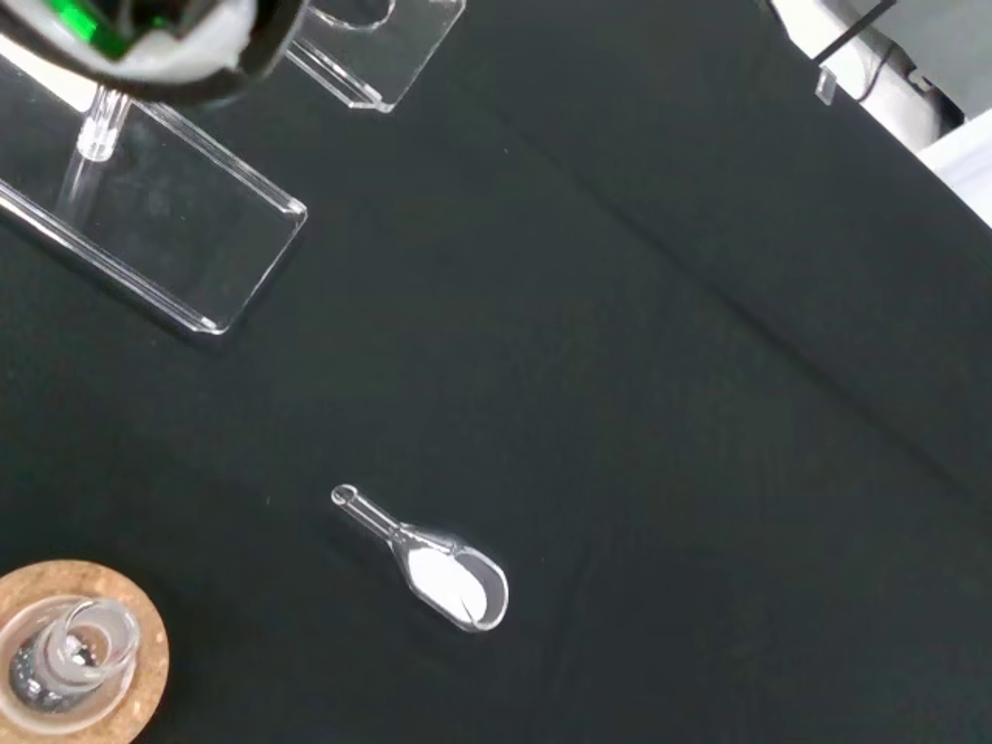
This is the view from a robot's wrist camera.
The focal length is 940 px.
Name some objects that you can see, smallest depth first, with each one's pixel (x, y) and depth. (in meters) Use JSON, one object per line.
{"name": "clear acrylic stand", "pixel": [138, 192], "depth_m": 0.472}
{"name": "clear glass scoop", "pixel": [453, 577], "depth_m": 0.484}
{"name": "clear acrylic stand", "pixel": [372, 65], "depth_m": 0.585}

